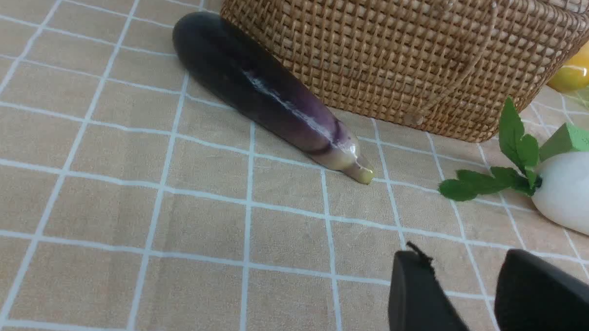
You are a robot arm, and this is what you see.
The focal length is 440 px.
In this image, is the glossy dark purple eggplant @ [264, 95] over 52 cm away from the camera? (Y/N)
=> N.
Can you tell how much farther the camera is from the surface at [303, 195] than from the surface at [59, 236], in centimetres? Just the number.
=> 7.2
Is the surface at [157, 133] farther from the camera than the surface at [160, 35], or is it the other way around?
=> surface at [160, 35]
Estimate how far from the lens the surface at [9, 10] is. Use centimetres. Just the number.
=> 30.1
